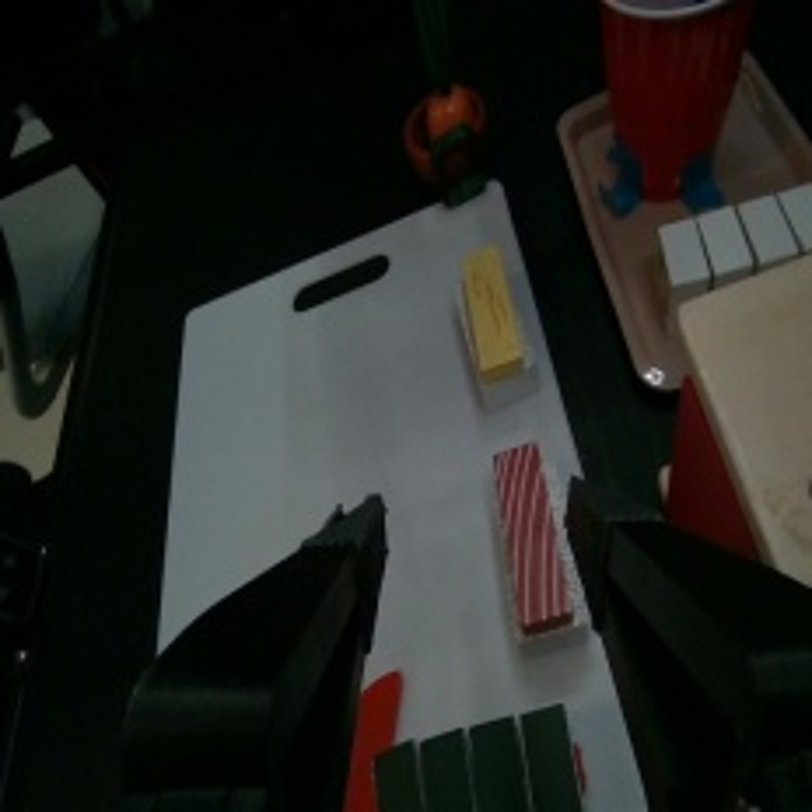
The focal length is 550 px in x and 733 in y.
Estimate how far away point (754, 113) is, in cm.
40.1
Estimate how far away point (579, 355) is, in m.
0.355
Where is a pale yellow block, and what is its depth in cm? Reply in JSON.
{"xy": [495, 316], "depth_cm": 34.3}
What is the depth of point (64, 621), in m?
0.366
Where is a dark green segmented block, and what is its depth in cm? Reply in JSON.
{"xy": [488, 782], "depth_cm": 23.0}
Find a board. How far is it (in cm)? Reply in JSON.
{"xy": [295, 435], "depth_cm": 38.0}
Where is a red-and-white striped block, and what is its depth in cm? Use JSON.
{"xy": [530, 533], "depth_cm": 27.9}
